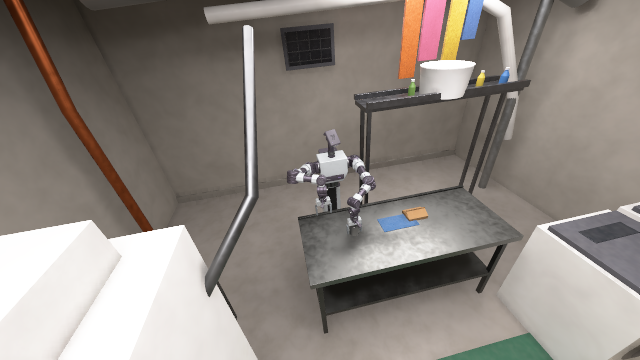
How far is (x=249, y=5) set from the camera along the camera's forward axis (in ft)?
6.365

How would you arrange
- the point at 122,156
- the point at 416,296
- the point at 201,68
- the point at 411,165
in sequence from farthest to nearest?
1. the point at 411,165
2. the point at 201,68
3. the point at 122,156
4. the point at 416,296

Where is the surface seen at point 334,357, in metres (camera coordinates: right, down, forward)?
(0.122, 1.498, 1.980)

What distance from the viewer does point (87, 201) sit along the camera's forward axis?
2258 millimetres

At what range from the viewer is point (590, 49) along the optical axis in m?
2.418

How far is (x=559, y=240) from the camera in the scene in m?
1.662

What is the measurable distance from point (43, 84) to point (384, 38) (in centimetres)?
373.7

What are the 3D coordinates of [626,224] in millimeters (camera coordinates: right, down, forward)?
(2198, 319, 1682)

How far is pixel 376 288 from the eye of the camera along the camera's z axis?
2.102 metres

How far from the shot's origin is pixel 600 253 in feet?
4.946

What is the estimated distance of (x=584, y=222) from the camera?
1.727 metres

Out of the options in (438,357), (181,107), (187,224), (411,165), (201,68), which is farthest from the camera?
(411,165)

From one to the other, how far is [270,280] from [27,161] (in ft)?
7.452

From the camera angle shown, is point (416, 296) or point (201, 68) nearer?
point (416, 296)

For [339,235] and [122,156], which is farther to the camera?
[122,156]

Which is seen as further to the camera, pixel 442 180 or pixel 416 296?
pixel 442 180

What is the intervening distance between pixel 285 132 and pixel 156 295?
337.5 centimetres

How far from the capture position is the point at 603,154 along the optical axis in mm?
2461

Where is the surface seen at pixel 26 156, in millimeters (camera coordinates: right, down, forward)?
(-2249, -180, 1797)

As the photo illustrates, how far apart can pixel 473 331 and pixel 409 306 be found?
536mm

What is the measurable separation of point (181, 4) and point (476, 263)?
4204mm

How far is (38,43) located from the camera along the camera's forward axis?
5.740ft

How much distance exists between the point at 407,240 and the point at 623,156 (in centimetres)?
244.5
